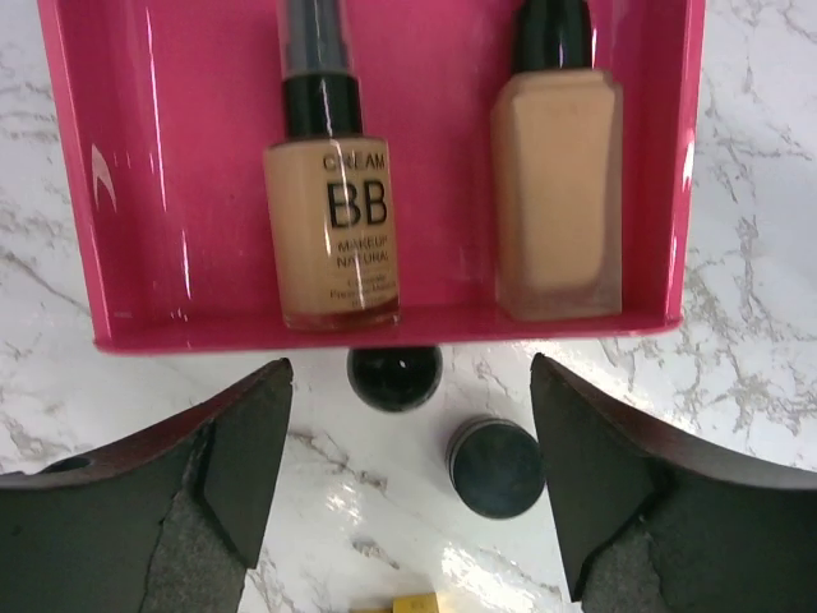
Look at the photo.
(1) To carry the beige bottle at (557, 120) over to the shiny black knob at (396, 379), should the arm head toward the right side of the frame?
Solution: No.
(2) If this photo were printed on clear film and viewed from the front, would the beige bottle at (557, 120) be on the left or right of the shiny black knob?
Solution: Right.
